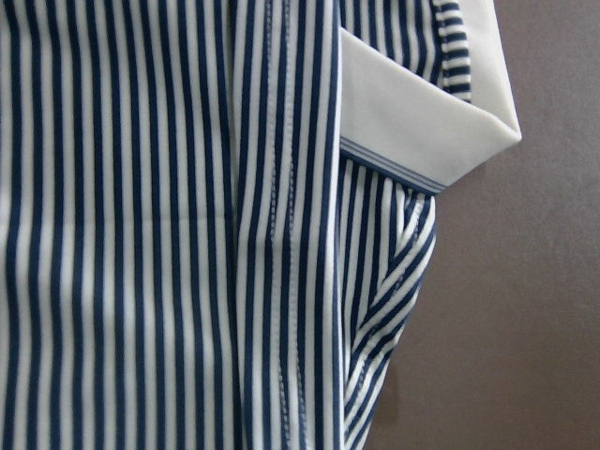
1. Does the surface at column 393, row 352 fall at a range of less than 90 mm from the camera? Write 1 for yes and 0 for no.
0
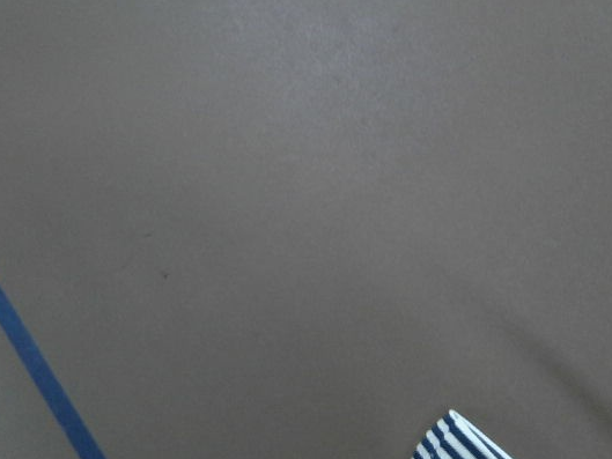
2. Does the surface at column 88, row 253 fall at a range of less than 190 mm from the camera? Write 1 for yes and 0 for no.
0
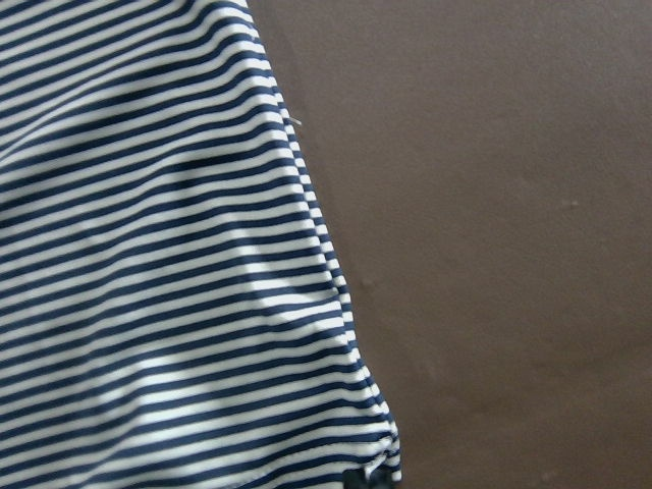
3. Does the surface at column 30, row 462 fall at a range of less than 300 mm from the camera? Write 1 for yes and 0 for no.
1
